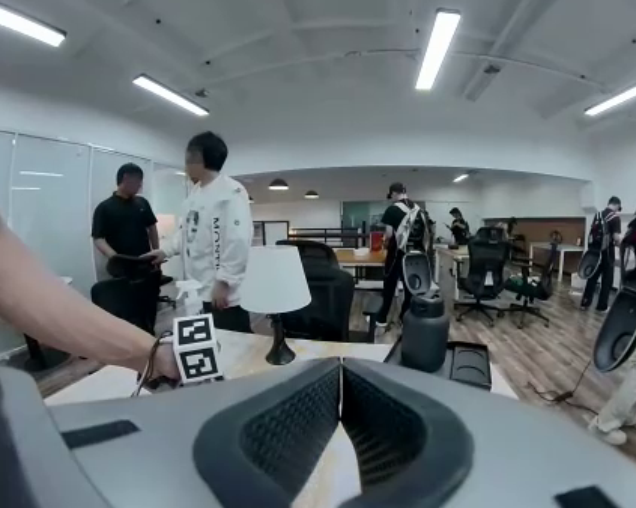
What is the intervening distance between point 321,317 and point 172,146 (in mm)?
4378

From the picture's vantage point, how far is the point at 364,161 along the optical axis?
11.447 feet

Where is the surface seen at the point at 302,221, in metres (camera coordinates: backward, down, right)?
(-6.504, -0.928, -0.440)

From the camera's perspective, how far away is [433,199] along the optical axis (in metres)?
5.670

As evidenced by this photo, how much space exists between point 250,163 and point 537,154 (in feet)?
17.155

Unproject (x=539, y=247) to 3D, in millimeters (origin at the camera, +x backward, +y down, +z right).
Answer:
(-3881, -140, 5128)

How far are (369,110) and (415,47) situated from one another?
1.258 m

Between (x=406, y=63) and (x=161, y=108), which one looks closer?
(x=406, y=63)

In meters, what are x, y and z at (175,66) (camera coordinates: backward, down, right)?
(-2.543, -2.725, -2.201)

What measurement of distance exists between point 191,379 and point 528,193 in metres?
6.697

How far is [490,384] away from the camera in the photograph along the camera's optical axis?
0.425m

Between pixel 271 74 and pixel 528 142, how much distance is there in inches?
180.08

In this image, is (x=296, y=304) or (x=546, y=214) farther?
(x=546, y=214)

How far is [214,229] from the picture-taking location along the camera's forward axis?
1122 mm

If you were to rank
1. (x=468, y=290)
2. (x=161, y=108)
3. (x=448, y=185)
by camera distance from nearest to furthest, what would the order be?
(x=468, y=290)
(x=161, y=108)
(x=448, y=185)

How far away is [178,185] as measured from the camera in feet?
12.861

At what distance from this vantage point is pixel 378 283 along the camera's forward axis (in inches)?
168.40

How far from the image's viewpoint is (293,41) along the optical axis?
242.1 cm

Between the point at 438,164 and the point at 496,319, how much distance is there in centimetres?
251.5

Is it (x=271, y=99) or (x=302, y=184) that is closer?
(x=271, y=99)

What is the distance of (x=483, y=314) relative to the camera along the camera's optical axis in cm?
242.6

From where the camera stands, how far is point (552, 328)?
1.746 meters

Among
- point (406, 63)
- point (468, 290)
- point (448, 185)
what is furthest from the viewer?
point (448, 185)
